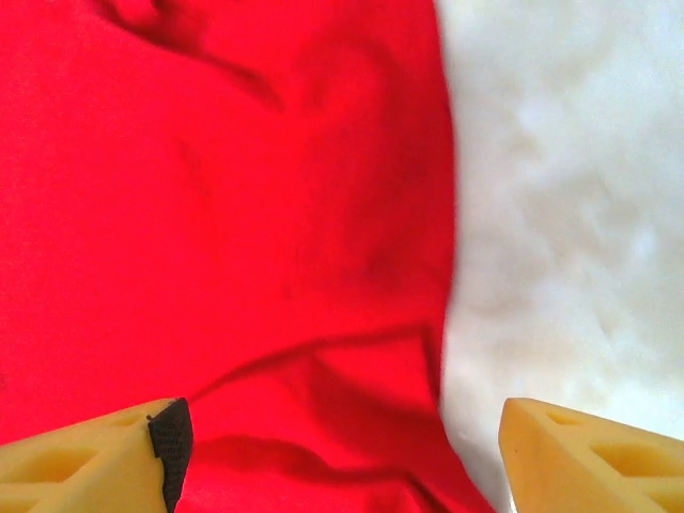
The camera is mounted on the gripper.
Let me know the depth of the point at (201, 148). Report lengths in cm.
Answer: 21.8
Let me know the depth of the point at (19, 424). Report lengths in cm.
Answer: 26.3
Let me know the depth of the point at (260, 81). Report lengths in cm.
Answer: 20.7
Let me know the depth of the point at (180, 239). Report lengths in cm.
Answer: 21.9
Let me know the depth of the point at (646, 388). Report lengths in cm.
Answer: 13.9
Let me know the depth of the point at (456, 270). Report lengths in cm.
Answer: 16.6
